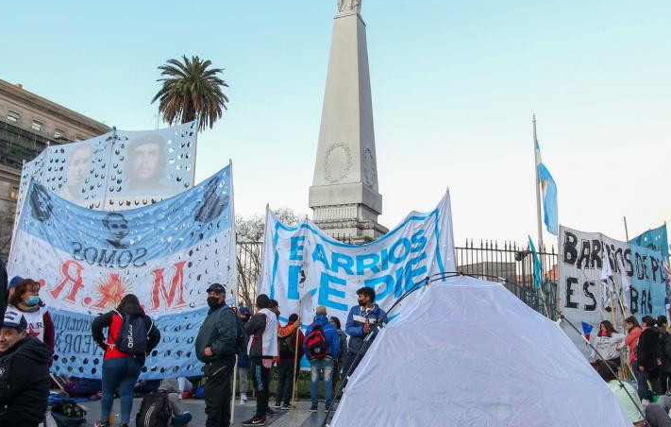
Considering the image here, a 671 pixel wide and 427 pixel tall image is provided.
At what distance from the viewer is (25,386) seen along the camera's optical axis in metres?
4.59

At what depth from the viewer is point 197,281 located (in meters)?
8.62

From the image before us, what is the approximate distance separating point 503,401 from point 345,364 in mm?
5168

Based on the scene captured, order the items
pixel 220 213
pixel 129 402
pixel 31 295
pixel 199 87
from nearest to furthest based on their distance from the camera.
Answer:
1. pixel 31 295
2. pixel 129 402
3. pixel 220 213
4. pixel 199 87

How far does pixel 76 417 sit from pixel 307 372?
5.03m

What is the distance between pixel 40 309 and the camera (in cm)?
741

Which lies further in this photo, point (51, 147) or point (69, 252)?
point (51, 147)

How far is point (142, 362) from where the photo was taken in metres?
7.21

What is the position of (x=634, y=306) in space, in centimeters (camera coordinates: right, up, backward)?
(744, -231, -1322)

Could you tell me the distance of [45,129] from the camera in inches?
2375

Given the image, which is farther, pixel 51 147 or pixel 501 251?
pixel 501 251

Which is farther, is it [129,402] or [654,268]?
[654,268]

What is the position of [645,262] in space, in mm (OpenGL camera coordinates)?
(8132, -1272, -14006)

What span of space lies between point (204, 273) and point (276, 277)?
305 cm

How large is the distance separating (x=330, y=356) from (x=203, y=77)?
90.2 ft

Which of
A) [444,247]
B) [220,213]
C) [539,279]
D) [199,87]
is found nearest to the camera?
[220,213]

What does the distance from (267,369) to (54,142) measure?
56.0 metres

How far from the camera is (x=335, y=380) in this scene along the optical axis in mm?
9901

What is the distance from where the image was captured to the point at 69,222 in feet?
30.6

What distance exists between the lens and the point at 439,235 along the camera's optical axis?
10792 millimetres

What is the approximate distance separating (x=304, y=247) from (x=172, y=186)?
2.83 metres

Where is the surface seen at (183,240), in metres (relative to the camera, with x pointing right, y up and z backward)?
(-2.27, -0.43, -8.85)

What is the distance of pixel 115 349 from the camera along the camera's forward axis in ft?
23.1
